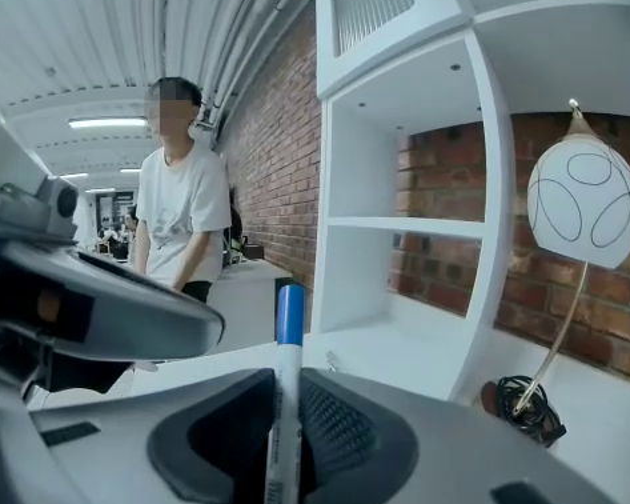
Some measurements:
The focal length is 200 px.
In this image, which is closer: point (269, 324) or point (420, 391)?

point (420, 391)

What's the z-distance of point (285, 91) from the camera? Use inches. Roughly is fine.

approximately 45 inches

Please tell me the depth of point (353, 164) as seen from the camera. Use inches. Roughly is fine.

approximately 16 inches

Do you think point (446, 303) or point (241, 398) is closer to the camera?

point (241, 398)

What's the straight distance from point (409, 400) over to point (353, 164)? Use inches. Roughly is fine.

approximately 16 inches

